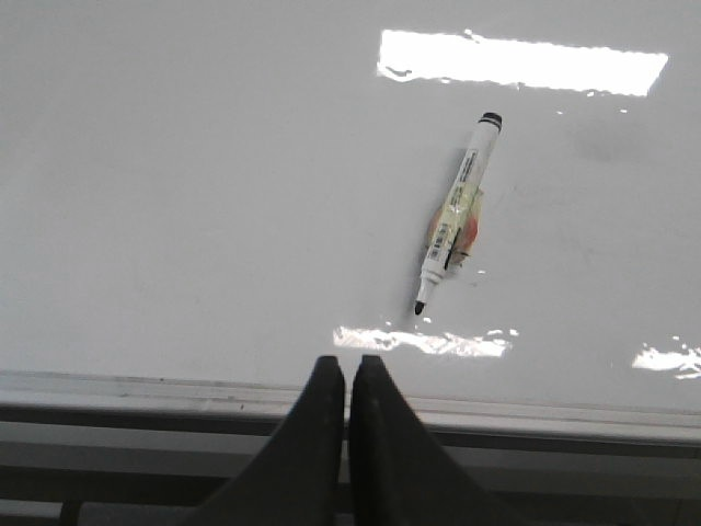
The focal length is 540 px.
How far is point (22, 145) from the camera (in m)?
0.33
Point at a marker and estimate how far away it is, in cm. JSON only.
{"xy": [454, 225], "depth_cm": 32.8}
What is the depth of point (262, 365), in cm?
31.7
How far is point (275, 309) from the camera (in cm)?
32.6
